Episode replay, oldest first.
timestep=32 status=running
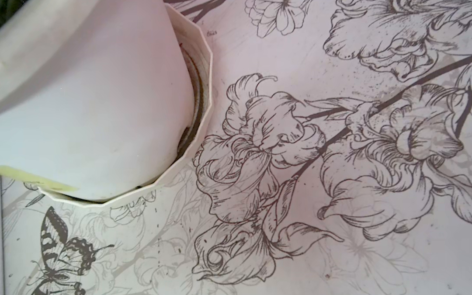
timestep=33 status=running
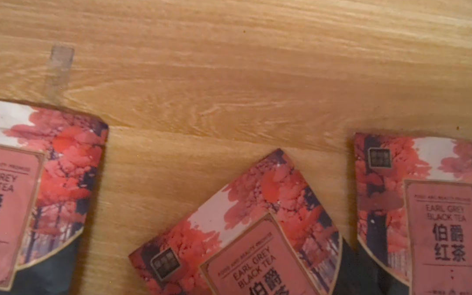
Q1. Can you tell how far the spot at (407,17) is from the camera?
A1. Approximately 17.4 cm.

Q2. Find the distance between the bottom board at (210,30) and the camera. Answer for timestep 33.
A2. I'd estimate 15.1 cm.

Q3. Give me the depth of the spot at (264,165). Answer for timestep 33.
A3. Roughly 13.2 cm.

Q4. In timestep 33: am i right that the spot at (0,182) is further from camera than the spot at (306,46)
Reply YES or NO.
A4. NO

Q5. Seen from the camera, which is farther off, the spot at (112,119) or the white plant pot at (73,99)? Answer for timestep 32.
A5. The spot at (112,119) is further away.

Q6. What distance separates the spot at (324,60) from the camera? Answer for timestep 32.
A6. The depth is 22.7 cm.

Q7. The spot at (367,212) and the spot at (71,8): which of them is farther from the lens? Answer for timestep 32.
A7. I think the spot at (367,212).

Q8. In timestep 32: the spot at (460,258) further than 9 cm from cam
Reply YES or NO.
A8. YES

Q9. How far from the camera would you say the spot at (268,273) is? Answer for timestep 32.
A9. Estimated at 17.8 cm.

